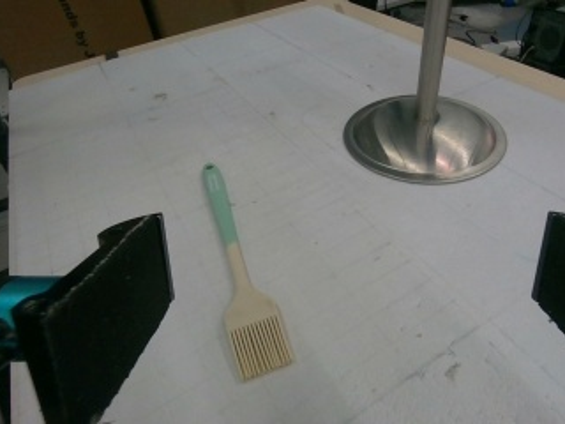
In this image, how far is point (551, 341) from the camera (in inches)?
7.76

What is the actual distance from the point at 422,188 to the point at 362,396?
0.172 meters

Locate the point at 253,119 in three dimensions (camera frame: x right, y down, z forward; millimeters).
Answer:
(-30, -99, 413)

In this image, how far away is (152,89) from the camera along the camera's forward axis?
0.500 meters

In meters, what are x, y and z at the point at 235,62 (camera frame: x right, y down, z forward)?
(-0.063, -0.204, 0.530)

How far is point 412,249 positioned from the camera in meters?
0.257

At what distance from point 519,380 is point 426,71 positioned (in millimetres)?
237

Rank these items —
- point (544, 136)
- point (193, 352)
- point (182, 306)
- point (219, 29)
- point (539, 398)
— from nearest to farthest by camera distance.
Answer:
1. point (539, 398)
2. point (193, 352)
3. point (182, 306)
4. point (544, 136)
5. point (219, 29)

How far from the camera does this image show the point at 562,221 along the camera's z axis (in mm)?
67

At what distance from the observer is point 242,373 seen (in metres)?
0.209

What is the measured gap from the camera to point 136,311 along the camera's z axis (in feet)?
0.258

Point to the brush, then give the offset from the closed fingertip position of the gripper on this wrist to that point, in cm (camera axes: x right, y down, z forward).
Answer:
(244, 292), offset (-4.1, 4.5, 13.5)

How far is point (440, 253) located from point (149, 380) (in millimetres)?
194

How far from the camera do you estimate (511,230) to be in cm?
25.6

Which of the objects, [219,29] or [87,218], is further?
[219,29]

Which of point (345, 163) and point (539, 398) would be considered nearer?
point (539, 398)

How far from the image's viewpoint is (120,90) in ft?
1.658

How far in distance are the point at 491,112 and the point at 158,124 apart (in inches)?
13.73
